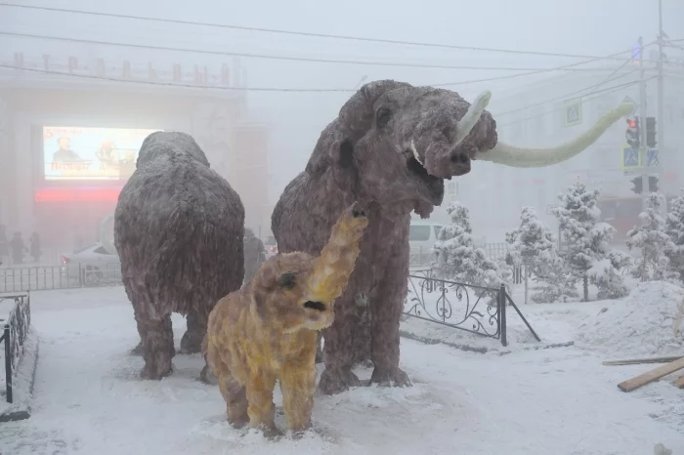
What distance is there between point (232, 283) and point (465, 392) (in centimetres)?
173

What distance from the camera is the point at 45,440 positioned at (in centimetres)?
294

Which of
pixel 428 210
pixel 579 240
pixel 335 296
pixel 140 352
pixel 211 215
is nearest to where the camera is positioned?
pixel 335 296

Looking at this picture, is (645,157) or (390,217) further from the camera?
(645,157)

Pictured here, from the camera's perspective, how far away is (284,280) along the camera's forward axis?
247 cm

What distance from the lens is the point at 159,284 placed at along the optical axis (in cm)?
359

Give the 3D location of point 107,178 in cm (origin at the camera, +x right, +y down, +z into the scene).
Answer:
(-719, -152, 1725)

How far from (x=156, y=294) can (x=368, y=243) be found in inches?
56.0

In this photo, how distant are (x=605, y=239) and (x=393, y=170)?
6729 mm

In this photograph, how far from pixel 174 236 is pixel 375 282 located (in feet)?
4.28

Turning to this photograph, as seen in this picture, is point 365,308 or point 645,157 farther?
point 645,157

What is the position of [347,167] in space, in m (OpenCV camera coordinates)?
(0.03, -0.33, 3.05)

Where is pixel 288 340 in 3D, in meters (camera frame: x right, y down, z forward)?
(-0.24, 0.52, 2.57)

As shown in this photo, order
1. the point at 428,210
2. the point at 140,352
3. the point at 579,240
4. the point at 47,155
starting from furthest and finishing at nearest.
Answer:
the point at 47,155, the point at 579,240, the point at 140,352, the point at 428,210

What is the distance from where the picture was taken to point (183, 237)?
3.58 m

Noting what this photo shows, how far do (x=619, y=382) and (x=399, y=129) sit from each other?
2516 millimetres

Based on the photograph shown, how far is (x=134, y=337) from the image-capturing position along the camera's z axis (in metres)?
5.61

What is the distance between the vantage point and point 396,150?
110 inches

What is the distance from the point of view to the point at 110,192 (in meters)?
17.2

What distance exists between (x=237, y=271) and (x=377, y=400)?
1.31 meters

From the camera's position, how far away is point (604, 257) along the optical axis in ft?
27.6

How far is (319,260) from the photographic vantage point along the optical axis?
2359 mm

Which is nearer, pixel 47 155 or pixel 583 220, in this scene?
pixel 583 220
